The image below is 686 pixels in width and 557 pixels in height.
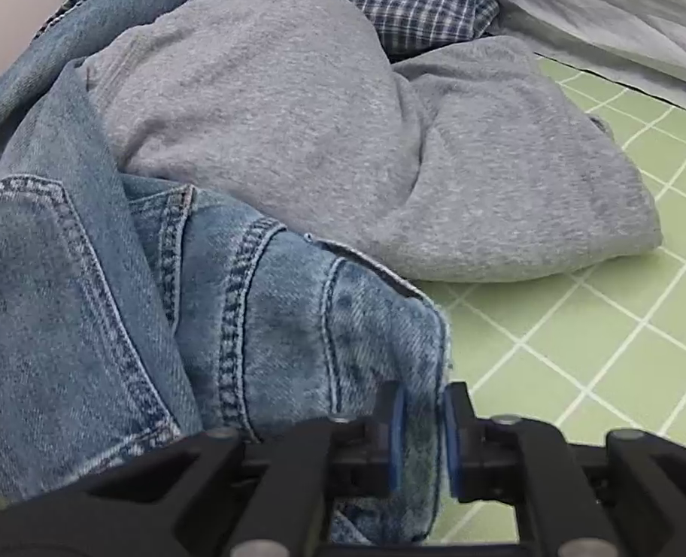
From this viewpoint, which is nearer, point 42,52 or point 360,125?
point 360,125

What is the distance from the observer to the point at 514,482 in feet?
0.291

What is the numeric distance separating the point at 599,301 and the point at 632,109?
17.1cm

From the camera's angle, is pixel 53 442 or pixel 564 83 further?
pixel 564 83

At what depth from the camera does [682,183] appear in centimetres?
28.4

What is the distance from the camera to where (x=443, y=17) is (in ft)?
1.137

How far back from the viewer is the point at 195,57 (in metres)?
0.263

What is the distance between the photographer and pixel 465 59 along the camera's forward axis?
318 millimetres

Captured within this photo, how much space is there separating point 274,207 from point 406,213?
5.6 centimetres

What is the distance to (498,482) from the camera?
0.298ft

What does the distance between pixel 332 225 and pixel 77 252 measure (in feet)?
0.351

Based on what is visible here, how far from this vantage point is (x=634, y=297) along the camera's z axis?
0.808 ft

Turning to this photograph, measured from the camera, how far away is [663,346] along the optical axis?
226mm

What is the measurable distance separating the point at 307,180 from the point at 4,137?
0.554ft

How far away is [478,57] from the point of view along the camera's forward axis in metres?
0.312

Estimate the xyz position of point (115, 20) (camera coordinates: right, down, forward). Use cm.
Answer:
(-15.3, -16.2, 31.6)

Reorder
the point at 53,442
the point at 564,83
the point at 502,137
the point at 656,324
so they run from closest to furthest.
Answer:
the point at 53,442, the point at 656,324, the point at 502,137, the point at 564,83

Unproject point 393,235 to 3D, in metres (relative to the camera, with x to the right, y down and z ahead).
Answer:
(0.021, -0.018, 0.234)

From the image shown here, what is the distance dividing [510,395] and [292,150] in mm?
142

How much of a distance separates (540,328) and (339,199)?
0.358 feet

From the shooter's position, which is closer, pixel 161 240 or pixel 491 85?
pixel 161 240

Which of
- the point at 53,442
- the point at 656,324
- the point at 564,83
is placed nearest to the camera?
the point at 53,442

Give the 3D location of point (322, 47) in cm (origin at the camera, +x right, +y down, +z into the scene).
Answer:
(-1.3, -11.7, 27.1)
